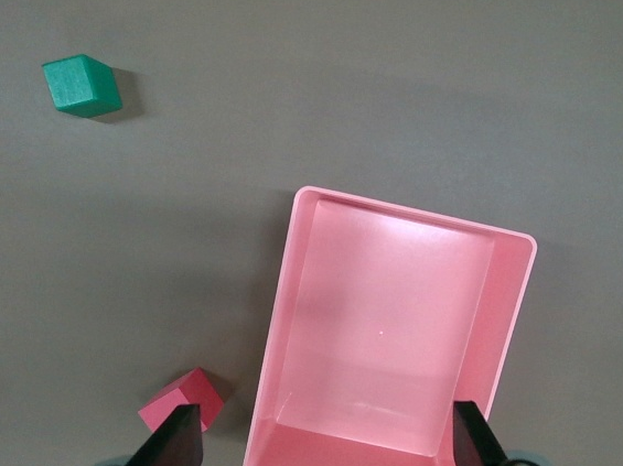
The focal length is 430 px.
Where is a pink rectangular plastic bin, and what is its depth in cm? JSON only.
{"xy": [398, 301], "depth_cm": 52.1}
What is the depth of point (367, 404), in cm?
54.2
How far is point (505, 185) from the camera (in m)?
0.499
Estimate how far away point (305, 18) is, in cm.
47.9
